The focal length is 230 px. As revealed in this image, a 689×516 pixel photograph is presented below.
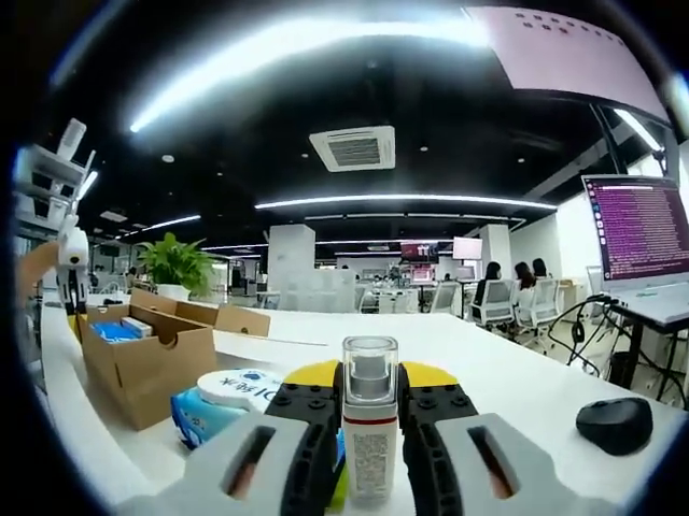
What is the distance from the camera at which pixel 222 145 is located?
2312 mm

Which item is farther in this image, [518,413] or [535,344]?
[535,344]

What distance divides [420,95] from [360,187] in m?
2.169

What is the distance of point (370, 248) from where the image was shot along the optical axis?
15.616ft

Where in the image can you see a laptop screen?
(646, 226)

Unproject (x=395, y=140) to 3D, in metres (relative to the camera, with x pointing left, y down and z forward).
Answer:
(-0.425, -1.543, 2.560)

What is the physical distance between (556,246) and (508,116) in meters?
3.608

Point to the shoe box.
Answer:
(145, 360)

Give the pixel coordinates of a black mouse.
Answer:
(614, 424)

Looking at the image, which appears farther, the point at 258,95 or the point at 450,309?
the point at 450,309

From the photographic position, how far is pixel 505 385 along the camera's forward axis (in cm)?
23.9

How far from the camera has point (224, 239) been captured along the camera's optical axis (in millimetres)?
4738

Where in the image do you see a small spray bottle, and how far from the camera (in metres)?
[369, 435], 0.087 metres

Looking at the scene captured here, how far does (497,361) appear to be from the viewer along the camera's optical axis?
334 mm

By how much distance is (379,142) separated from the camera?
2.386 metres

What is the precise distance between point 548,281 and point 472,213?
3066 millimetres

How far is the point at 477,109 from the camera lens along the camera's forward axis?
1.844 m

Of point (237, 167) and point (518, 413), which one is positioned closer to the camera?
point (518, 413)

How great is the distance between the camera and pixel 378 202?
14.516ft

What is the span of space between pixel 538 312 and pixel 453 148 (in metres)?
2.393

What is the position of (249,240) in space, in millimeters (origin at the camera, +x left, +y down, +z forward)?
(2644, -508, 4839)
